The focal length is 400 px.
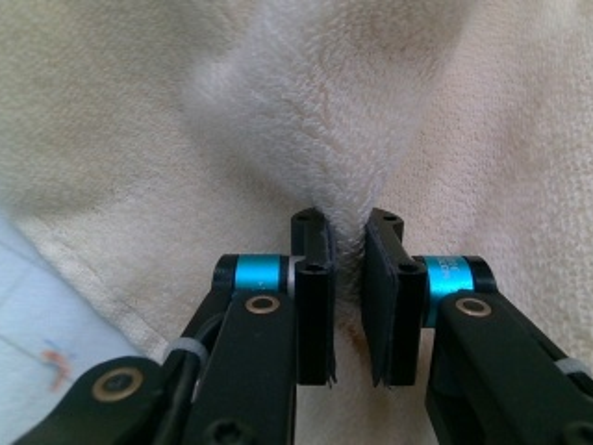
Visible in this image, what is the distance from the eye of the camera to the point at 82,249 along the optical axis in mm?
120

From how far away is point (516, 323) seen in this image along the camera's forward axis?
67mm

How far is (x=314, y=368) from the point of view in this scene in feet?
0.27

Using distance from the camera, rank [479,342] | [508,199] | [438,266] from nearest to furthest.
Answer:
[479,342] < [438,266] < [508,199]

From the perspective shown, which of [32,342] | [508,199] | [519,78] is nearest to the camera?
[32,342]

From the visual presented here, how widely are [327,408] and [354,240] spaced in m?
0.04

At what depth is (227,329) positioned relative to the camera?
66 mm

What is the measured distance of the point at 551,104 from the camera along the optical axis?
155mm

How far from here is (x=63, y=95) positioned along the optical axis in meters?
0.11

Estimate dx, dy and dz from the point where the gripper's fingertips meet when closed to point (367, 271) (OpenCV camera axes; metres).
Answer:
(0.005, 0.004, -0.018)

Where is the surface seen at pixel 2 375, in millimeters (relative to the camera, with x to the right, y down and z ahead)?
(-76, 39, 104)

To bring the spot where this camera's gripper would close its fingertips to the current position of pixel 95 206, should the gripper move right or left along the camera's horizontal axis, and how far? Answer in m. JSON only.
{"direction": "left", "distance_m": 0.065}

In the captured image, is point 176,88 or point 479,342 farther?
point 176,88

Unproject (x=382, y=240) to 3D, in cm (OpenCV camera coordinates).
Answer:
(1.9, 0.4, 9.0)

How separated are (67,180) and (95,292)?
0.105 ft

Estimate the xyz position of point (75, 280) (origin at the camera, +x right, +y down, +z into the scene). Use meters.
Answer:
(-0.063, 0.017, 0.115)

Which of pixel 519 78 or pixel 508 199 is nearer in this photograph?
pixel 508 199

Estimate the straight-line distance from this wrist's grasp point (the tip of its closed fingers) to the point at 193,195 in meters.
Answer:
0.04

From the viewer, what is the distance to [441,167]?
143 mm

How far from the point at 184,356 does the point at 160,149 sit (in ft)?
0.25

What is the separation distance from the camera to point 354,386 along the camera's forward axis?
9.0 cm

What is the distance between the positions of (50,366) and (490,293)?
0.357 ft

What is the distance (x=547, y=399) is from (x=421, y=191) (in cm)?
9.3

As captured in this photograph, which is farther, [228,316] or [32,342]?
[32,342]

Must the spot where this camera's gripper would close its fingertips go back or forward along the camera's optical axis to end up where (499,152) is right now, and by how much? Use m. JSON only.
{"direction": "forward", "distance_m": 0.037}

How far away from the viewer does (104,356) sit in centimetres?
10.7

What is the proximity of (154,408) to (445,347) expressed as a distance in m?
0.05
